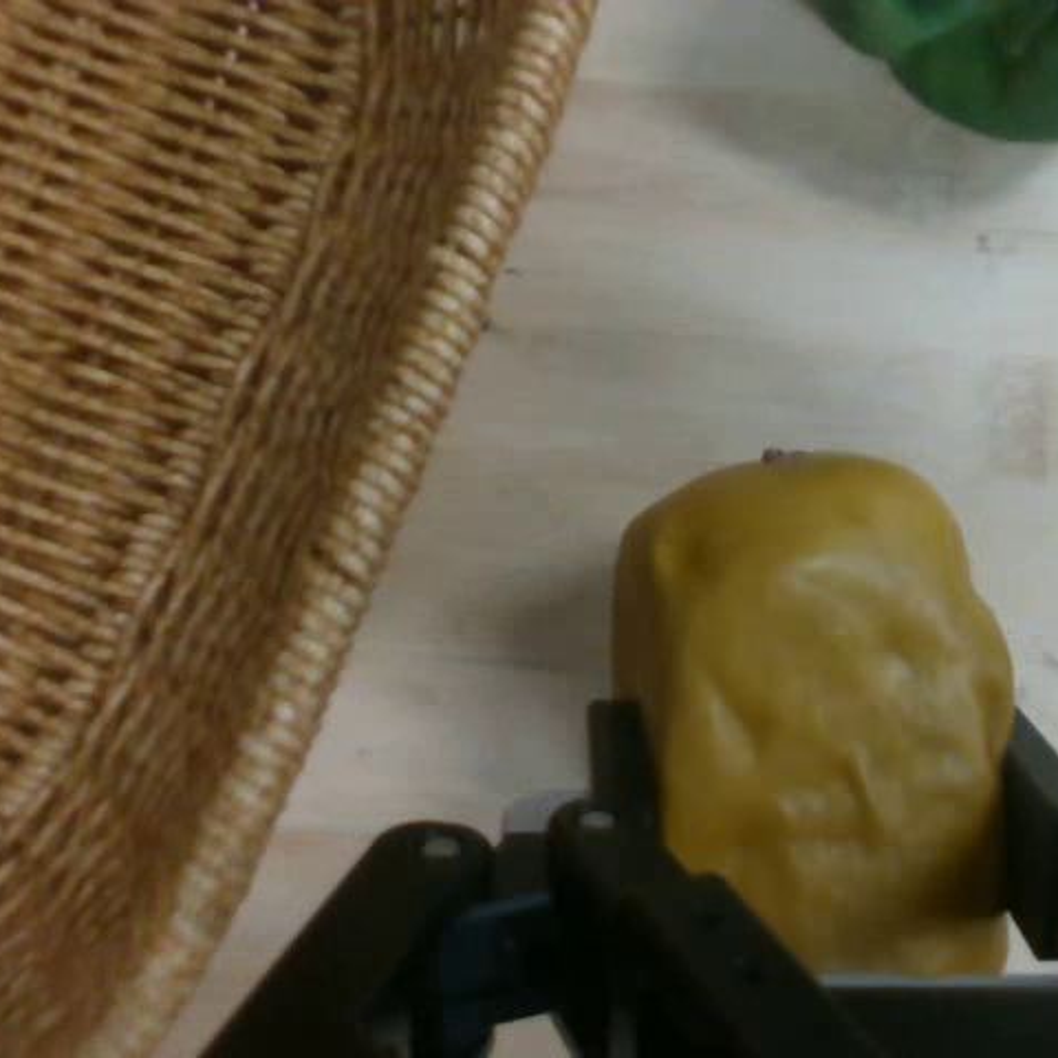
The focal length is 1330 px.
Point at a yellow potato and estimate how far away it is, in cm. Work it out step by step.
Pixel: (812, 655)
Edge pixels: (646, 715), (1012, 715)
Apparent span = 1012 - 646 = 366 px
True span ≈ 4.4 cm
Depth = focal length · true span / apparent span = 1330 · 4.4 / 366 = 16.0 cm
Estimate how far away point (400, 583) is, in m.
0.246
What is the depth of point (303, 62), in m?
0.250
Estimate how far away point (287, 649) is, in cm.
17.0
